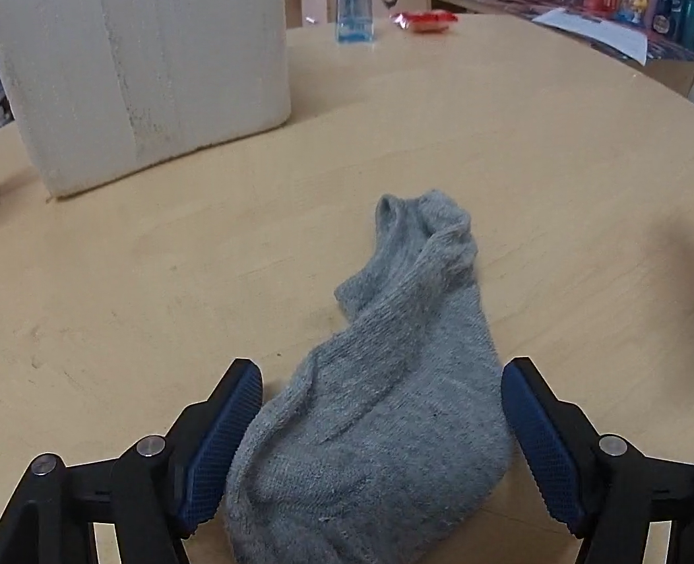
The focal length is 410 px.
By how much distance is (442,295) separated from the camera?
0.470 feet

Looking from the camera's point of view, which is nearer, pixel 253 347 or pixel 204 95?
pixel 253 347

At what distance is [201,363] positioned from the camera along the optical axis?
141 mm

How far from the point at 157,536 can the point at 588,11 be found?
1.125 metres

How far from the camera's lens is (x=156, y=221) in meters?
0.197

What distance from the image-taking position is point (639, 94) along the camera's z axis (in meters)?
0.321

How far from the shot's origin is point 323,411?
0.110 metres

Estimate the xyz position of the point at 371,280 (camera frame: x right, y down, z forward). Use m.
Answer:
(0.009, 0.000, 0.155)

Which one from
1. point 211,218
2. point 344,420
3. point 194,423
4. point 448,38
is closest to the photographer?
point 194,423

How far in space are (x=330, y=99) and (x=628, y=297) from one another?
24.2cm

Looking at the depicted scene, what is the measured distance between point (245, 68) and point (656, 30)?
1068 millimetres

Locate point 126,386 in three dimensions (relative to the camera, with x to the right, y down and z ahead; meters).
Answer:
(-0.083, 0.040, 0.134)

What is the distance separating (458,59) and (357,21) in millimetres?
119

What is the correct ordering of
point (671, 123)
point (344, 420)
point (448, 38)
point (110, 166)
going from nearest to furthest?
point (344, 420) < point (110, 166) < point (671, 123) < point (448, 38)

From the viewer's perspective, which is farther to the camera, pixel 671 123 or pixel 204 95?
pixel 671 123

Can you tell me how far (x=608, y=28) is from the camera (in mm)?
564

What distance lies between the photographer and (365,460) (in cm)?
10.3

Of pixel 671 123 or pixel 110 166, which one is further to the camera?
pixel 671 123

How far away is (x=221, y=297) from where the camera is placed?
6.36 inches

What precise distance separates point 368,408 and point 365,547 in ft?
0.133

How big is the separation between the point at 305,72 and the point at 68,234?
24.4 cm

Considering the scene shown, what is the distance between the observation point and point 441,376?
12.3 centimetres

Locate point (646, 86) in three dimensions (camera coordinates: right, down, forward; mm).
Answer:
(354, -230, 344)
